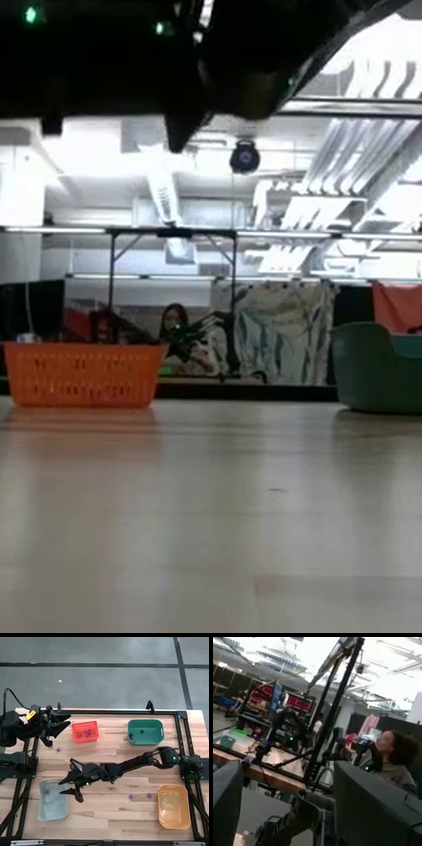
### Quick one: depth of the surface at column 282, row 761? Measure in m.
That's 2.09 metres.

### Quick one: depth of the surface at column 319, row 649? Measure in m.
That's 5.69 metres.

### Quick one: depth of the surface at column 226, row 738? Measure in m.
That's 2.07 metres.

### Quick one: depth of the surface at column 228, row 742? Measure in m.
That's 2.02 metres.

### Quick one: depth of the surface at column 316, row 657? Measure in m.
That's 5.71 metres.

